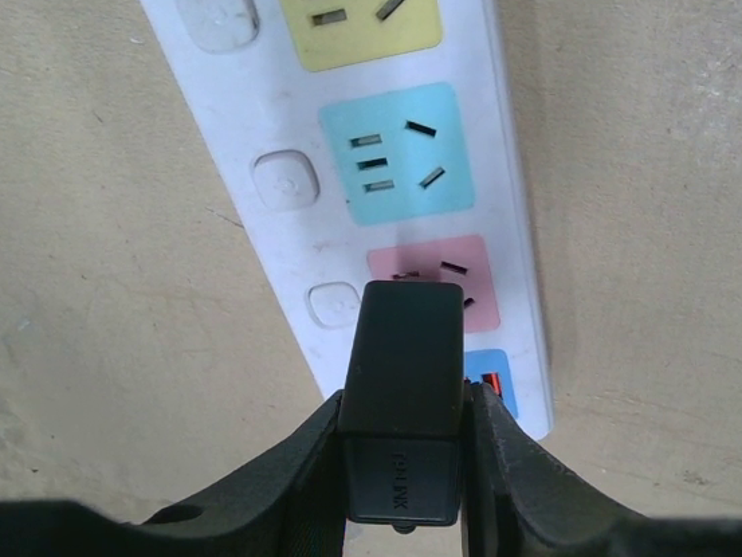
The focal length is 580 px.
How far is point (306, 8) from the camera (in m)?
0.126
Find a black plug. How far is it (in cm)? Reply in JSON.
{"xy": [403, 392], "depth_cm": 11.9}
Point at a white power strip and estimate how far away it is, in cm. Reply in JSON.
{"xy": [352, 113], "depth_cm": 14.0}
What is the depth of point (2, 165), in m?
0.187
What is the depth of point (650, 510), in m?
0.280
